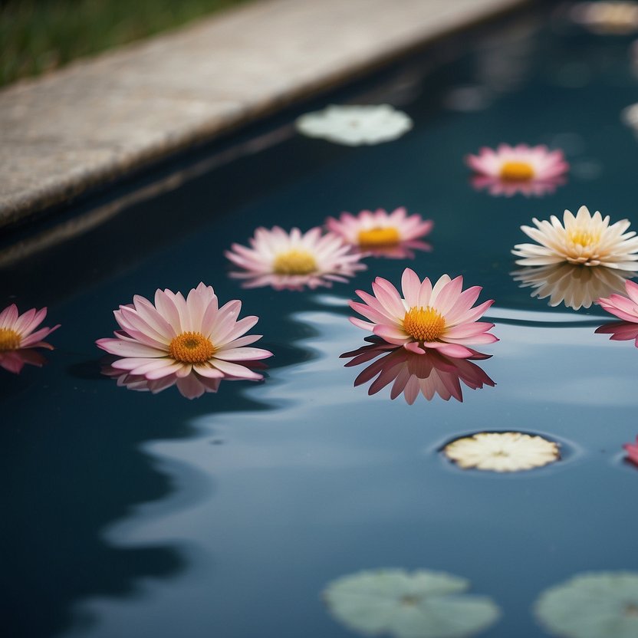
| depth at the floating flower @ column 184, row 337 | 83.1 centimetres |
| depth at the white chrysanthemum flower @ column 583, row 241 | 94.0 centimetres |
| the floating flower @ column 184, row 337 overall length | 9.1 centimetres |
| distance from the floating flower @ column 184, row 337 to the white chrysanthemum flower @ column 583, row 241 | 25.3 centimetres |
